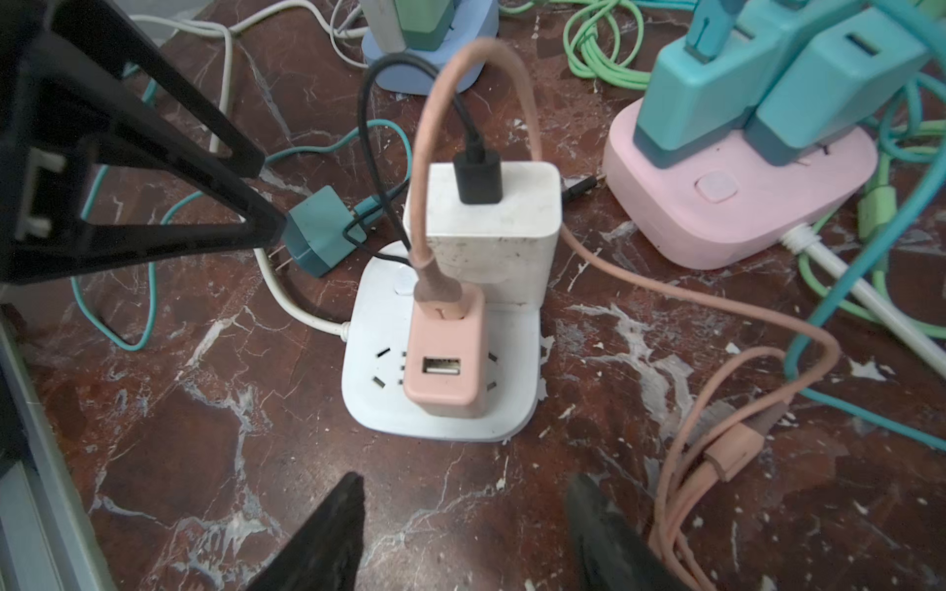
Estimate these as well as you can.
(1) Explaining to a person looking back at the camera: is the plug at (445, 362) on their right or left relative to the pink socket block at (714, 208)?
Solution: right
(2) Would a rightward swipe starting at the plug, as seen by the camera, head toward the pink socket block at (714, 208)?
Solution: yes
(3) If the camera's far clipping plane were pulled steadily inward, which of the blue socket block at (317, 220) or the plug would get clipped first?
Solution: the blue socket block
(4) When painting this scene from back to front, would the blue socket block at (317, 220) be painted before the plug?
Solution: yes
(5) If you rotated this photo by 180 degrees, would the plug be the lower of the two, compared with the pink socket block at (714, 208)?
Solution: no
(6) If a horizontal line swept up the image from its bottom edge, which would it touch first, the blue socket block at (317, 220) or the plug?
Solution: the plug
